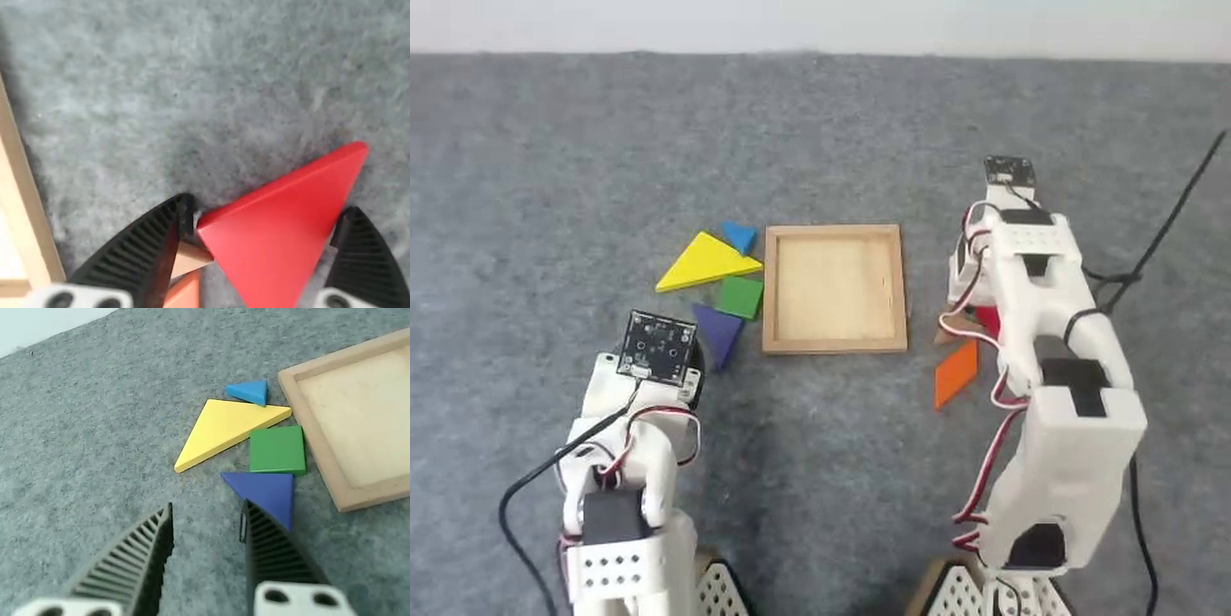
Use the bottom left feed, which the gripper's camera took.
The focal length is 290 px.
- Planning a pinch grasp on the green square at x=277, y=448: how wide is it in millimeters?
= 34
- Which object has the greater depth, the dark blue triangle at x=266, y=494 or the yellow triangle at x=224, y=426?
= yellow triangle
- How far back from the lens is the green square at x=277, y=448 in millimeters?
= 183
